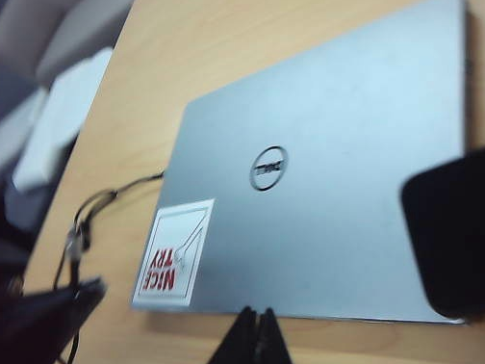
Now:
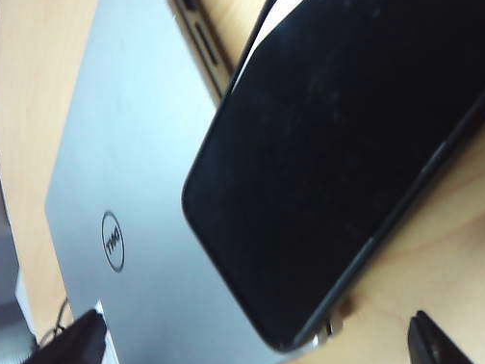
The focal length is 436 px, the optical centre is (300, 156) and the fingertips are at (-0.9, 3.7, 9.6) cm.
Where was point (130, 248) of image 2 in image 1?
[288, 182]
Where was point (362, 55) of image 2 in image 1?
out of view
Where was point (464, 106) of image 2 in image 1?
out of view
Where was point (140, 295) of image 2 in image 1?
[275, 217]
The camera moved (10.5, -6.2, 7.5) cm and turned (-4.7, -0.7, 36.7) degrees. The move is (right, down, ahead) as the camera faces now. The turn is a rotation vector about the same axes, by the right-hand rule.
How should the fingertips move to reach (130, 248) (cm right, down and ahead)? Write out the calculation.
In image 1: (288, 182)
Lens distortion: small
Corrected for the turn = (288, 182) rotated by (4.7, 0.7, -36.7) degrees = (300, 149)
Shift in x = 300 - 130 = 170 px
Pixels from centre = 300 - 300 = 0 px
Depth = (focal length * move right - pixels from centre * move ahead) / shift = (436 * 10.5 - 0 * 7.5) / 170 = (4578 - 0) / 170 = 4578 / 170 = 26.9 cm
Right of the camera = (x - centre x) * depth / focal length = (130 - 300) * 26.9 / 436 = -10.5 cm
Down from the camera = (y - centre y) * depth / focal length = (248 - 156) * 26.9 / 436 = 5.7 cm
Offset = (right, down, depth) - fingertips = (-10.5, 5.7, 26.9) - (-0.9, 3.7, 9.6) = (-9.6, 2.0, 17.3) cm
Between the fingers? no
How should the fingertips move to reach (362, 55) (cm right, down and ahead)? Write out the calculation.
In image 1: out of view, so can't triangulate
Depth by eye: about 13.0 cm
Right of the camera = (x - centre x) * depth / focal length = (362 - 300) * 13.0 / 436 = 1.8 cm
Down from the camera = (y - centre y) * depth / focal length = (55 - 156) * 13.0 / 436 = -3.0 cm
Offset = (right, down, depth) - fingertips = (1.8, -3.0, 13.0) - (-0.9, 3.7, 9.6) = (2.7, -6.7, 3.4) cm
Between the fingers? no
